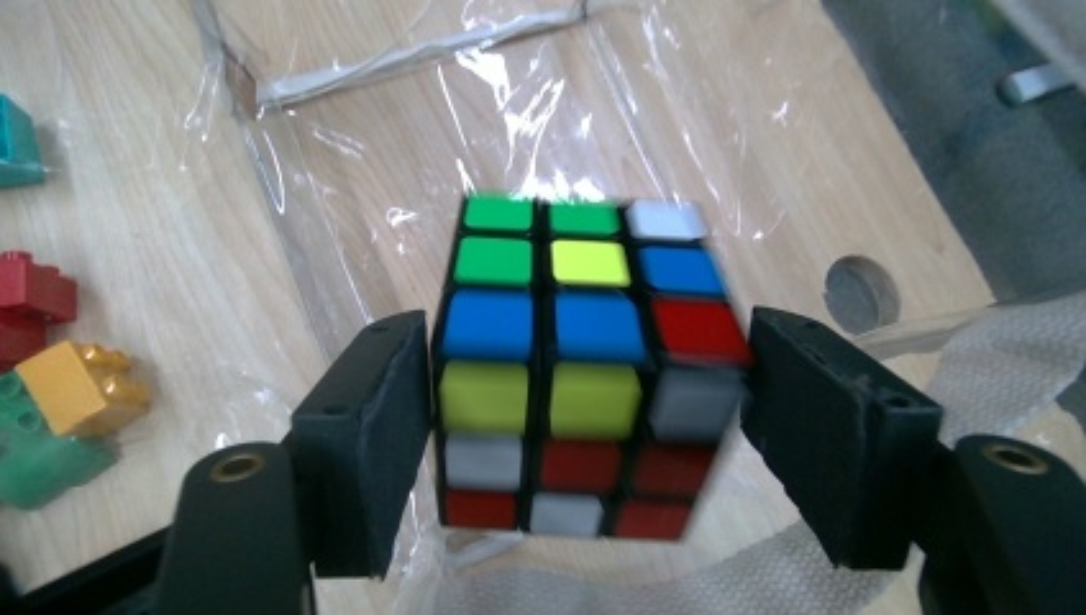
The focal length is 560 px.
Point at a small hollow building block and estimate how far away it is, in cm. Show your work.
Location: (34, 288)
Edge pixels: (38, 265), (38, 319)
Span in pixels = 319 - 265 = 54 px
True span ~ 2.2 cm
Depth = focal length * true span / span in pixels = 560 * 2.2 / 54 = 22.8 cm
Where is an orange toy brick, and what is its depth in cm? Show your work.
Location: (88, 395)
Edge pixels: (62, 345), (111, 432)
Span in pixels = sqrt((111 - 62)**2 + (432 - 345)**2) = 100 px
True span ~ 4.0 cm
Depth = focal length * true span / span in pixels = 560 * 4.0 / 100 = 22.4 cm
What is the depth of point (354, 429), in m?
0.065
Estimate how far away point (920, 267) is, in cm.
33.0
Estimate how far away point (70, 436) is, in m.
0.212
